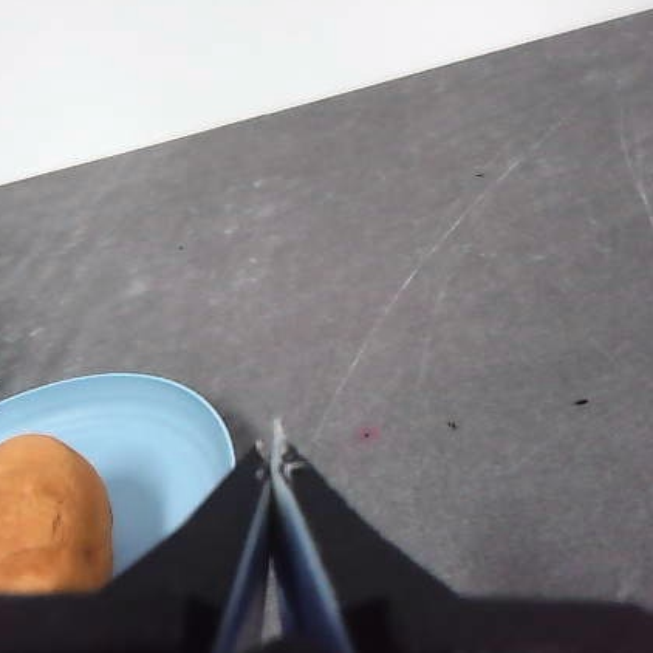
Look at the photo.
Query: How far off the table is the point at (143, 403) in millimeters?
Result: approximately 16 millimetres
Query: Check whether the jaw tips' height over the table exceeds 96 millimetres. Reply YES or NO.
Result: YES
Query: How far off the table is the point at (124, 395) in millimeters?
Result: approximately 18 millimetres
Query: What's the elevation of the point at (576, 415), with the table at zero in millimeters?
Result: approximately 0 millimetres
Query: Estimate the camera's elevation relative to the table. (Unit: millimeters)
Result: approximately 213 millimetres
